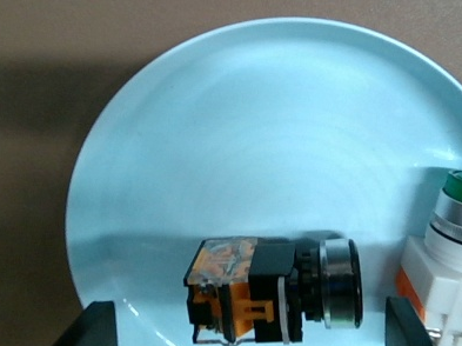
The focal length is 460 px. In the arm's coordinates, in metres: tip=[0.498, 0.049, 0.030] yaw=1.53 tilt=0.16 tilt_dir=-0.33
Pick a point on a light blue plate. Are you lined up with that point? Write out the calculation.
Light blue plate: at (280, 126)
Where the gripper would land: (255, 300)
Error right in the image ≈ 0.009 m
Error up in the image ≈ 0.059 m
Image right, in the arm's axes = (cos(yaw), sin(yaw)) = (cos(1.53), sin(1.53)) = (0.041, 0.999)
Image up, in the arm's axes = (-sin(yaw), cos(yaw)) = (-0.999, 0.041)
Move = error right * image right + error up * image up = 0.009 * (0.041, 0.999) + 0.059 * (-0.999, 0.041) = (-0.059, 0.011) m
Goal = tip + move = (0.498, 0.049) + (-0.059, 0.011) = (0.439, 0.060) m
Distance to move = sqrt((-0.059)^2 + 0.011^2) = 0.060 m
Lined up (within 0.02 m)? 0.060 >= 0.02, so no
